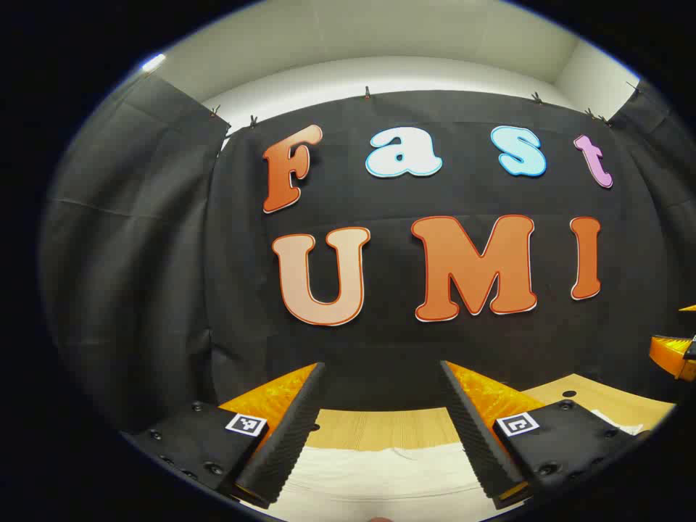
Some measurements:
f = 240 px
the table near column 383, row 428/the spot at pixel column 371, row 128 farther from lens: the spot at pixel column 371, row 128
